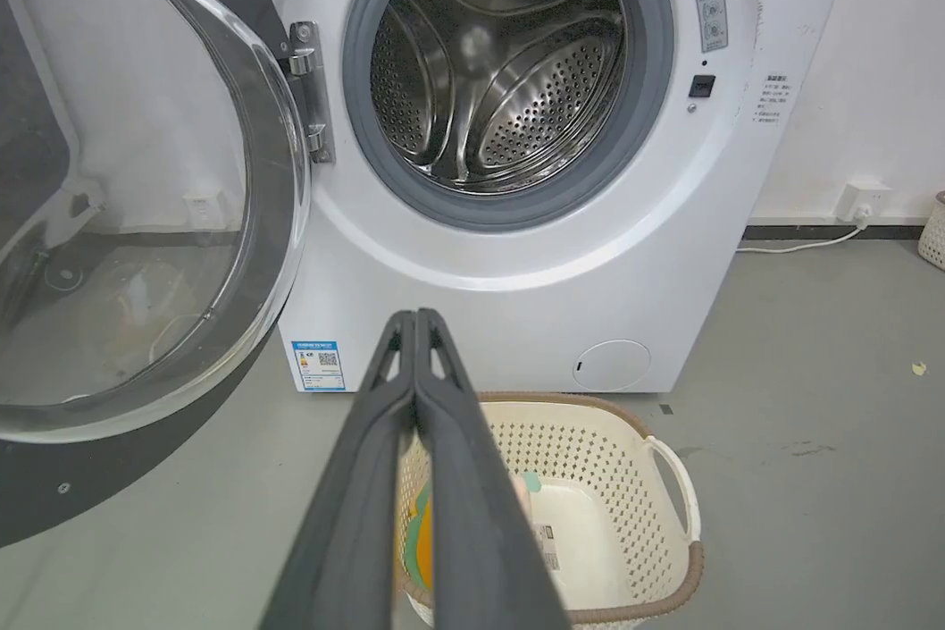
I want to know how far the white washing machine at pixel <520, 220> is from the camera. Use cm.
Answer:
54.1 cm
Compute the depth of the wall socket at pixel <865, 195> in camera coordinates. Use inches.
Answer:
39.2 in
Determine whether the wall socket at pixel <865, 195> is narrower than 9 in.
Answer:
yes
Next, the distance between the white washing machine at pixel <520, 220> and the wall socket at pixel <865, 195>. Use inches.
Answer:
41.6 in
